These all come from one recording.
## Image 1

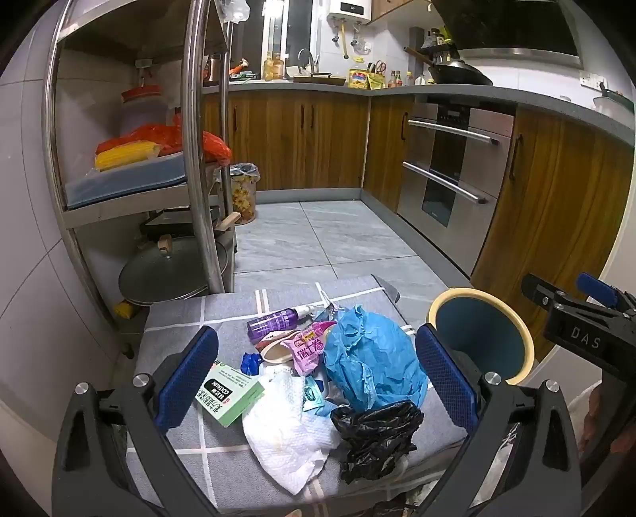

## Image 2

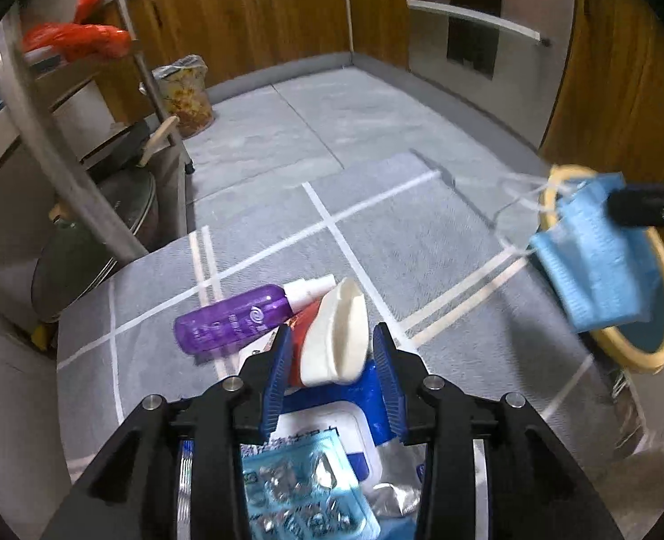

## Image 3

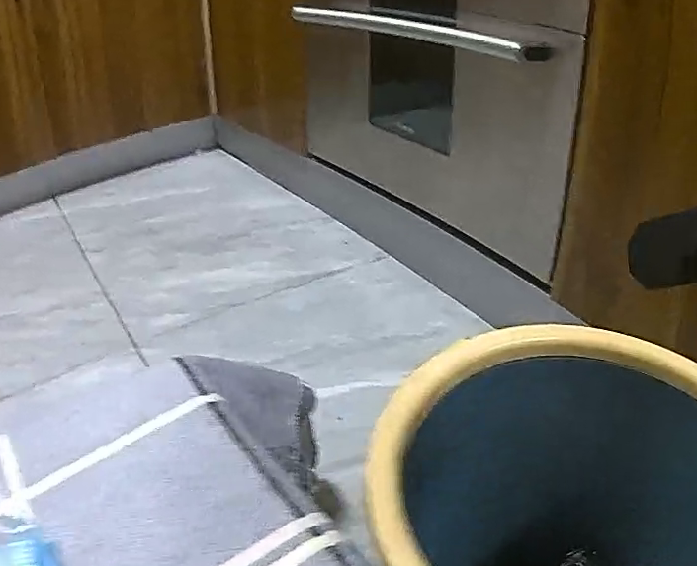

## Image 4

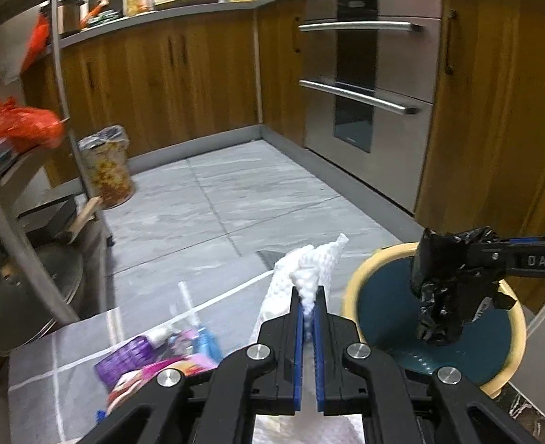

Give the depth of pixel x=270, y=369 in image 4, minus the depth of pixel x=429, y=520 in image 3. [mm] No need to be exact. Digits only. -300
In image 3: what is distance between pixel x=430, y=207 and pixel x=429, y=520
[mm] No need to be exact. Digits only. 583
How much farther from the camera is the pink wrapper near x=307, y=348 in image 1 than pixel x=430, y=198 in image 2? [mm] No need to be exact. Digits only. 68
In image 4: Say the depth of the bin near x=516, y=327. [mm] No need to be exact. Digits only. 253
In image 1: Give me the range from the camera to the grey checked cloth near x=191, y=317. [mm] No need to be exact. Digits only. 425
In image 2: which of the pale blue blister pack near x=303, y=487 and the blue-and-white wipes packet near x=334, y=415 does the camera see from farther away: blue-and-white wipes packet
